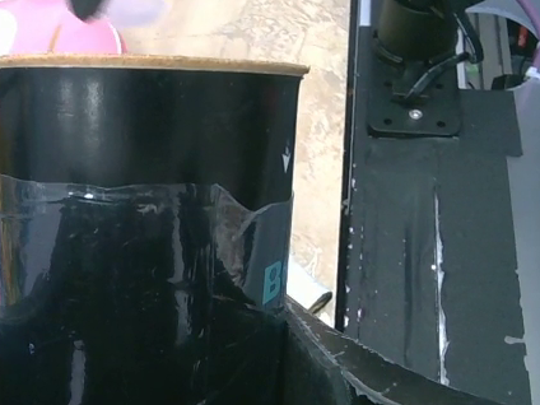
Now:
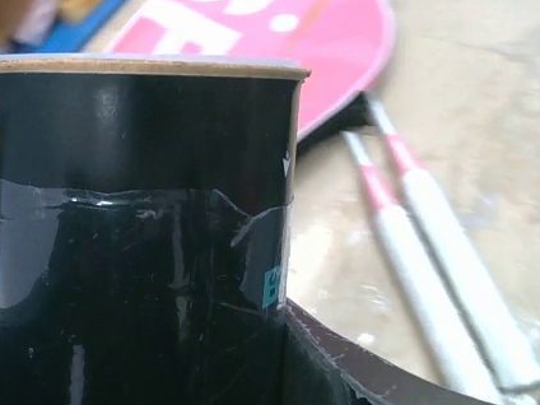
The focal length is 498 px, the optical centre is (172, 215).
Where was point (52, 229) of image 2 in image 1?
moved
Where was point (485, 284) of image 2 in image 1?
hidden
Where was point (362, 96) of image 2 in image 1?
hidden
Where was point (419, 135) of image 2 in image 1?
hidden
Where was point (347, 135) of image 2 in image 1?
hidden
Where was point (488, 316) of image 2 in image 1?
hidden
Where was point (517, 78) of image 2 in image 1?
[241, 50]
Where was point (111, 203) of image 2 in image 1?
moved
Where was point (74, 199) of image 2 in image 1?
moved
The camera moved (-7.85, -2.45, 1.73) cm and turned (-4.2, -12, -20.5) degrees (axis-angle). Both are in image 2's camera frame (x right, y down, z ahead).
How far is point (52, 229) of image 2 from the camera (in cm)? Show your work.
Match in image 1: it moved, so can't triangulate
Depth by eye ~ 8.5 cm
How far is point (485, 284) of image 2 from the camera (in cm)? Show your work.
Match in image 1: hidden, so can't triangulate
Depth by eye ~ 33.1 cm
